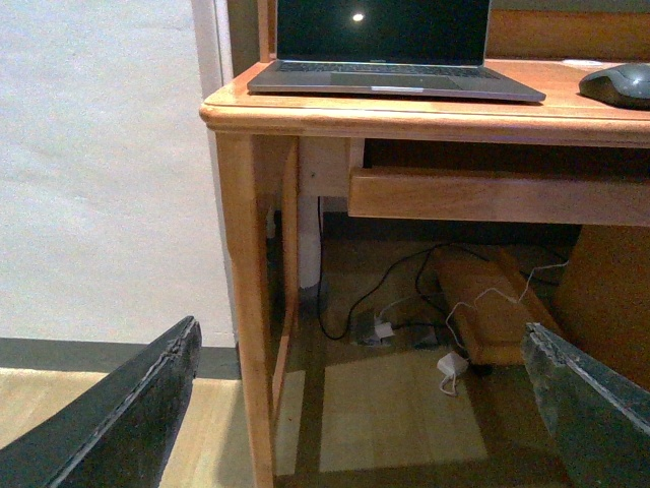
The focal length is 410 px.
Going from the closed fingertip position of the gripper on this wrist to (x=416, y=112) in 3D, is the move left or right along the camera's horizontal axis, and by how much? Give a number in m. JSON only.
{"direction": "right", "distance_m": 0.075}

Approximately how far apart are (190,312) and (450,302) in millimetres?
724

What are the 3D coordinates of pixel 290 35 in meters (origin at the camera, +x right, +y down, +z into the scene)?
(-0.047, -0.301, 0.566)

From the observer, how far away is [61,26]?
0.590m

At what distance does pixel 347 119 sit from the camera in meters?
0.360

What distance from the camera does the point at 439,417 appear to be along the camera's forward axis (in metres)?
0.925

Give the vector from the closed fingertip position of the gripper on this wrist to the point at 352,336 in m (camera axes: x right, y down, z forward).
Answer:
(0.070, 0.219, 1.031)

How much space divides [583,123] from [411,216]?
0.172 m

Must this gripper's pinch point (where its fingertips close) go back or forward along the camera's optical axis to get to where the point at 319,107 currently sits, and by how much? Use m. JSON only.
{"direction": "forward", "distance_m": 0.264}

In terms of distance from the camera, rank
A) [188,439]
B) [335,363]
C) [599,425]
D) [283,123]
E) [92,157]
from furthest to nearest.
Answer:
1. [335,363]
2. [188,439]
3. [92,157]
4. [283,123]
5. [599,425]

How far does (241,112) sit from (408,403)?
814 millimetres

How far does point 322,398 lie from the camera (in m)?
0.960

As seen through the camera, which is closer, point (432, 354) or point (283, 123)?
point (283, 123)

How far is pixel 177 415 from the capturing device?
0.089 m

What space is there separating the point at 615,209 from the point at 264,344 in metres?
0.429

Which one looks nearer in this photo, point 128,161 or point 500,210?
point 500,210

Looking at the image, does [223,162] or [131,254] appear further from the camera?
[131,254]

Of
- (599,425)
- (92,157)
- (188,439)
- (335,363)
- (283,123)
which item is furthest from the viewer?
(335,363)

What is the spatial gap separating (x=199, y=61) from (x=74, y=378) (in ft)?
2.646

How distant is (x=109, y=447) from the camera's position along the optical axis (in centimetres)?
6.5

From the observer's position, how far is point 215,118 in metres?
0.363

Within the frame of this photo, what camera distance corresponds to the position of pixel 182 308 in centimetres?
86.8

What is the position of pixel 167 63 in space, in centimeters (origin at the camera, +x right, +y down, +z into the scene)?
(-24.1, -28.5, 61.6)

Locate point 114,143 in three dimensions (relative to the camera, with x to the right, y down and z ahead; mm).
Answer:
(-355, -178, 679)

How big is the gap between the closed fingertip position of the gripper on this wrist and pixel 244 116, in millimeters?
305

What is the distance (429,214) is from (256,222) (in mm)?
183

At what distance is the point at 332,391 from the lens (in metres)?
0.975
